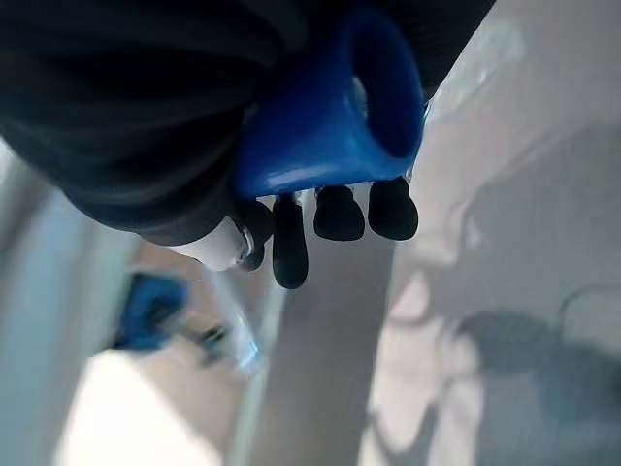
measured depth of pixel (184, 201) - 6.8 centimeters
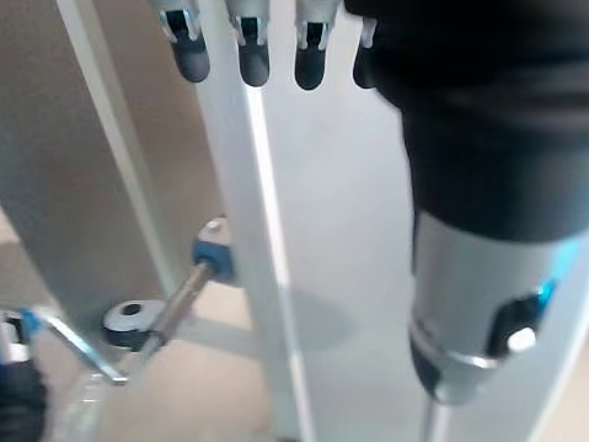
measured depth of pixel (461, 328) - 8.0 centimeters
